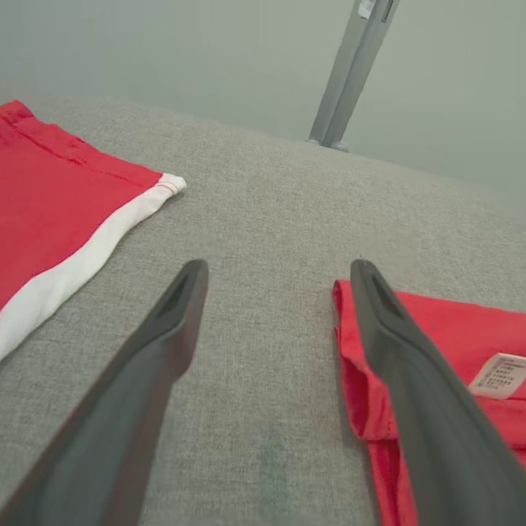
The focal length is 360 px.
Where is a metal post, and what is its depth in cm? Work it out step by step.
Position in the image: (351, 72)
Endpoints: (333, 63), (368, 76)
Span in the image = sqrt((368 - 333)**2 + (76 - 63)**2) = 37 px
True span ~ 7.0 cm
Depth = focal length * true span / span in the image = 360 * 7.0 / 37 = 68.1 cm
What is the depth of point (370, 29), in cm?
59.8
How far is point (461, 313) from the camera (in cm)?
22.8
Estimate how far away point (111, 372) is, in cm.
6.9
